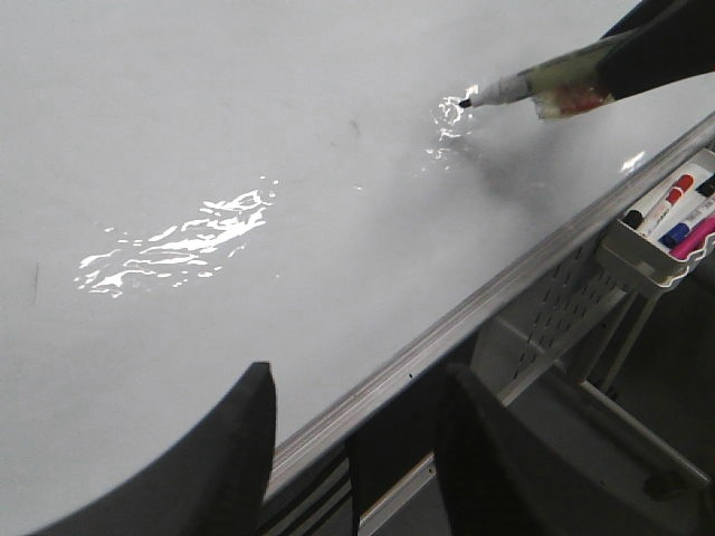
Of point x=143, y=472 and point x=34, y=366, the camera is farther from point x=34, y=366.
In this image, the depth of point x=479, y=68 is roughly 0.346 m.
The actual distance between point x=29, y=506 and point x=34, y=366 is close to 0.056 m.
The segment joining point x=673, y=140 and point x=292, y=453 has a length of 0.384 m.
